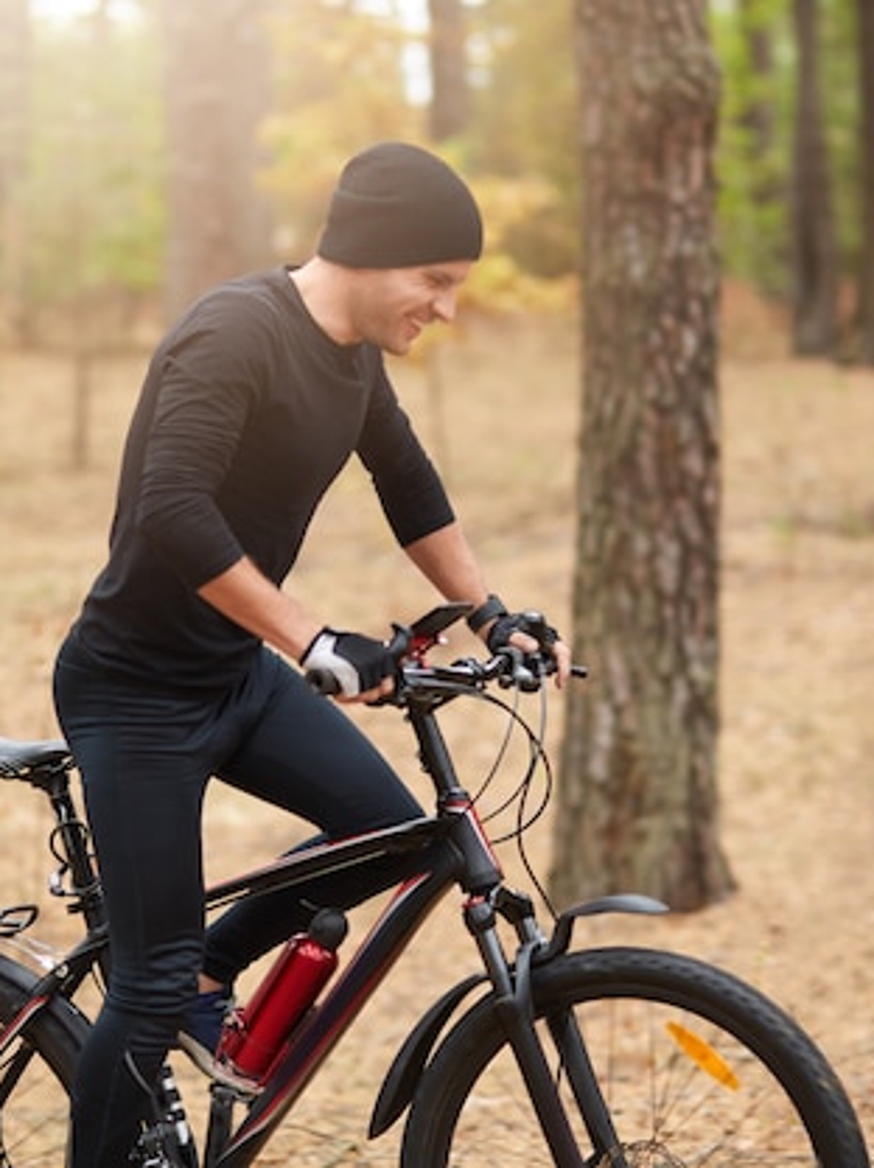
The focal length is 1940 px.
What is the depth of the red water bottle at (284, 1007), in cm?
388.9
